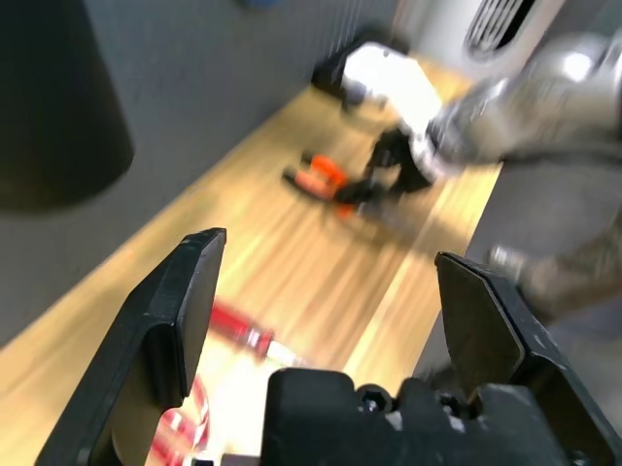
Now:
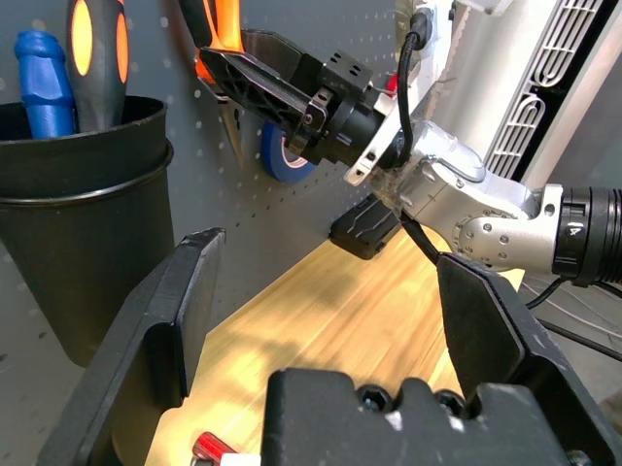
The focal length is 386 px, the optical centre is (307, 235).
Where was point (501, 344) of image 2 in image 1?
on the gripper
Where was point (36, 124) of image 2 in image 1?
out of view
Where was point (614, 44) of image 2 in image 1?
out of view
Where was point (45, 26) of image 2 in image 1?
out of view
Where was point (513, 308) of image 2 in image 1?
on the gripper
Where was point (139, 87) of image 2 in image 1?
out of view
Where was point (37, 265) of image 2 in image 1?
out of view
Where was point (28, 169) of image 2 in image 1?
out of view
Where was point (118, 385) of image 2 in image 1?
on the gripper
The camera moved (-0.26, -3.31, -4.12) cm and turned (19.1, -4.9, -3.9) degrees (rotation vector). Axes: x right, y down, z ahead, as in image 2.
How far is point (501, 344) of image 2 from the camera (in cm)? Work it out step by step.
Match in image 1: it moves with the camera, so can't triangulate
Depth by eye ≈ 8.6 cm
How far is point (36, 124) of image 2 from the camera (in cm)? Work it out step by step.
Match in image 1: out of view, so can't triangulate
Depth by eye ≈ 17.1 cm
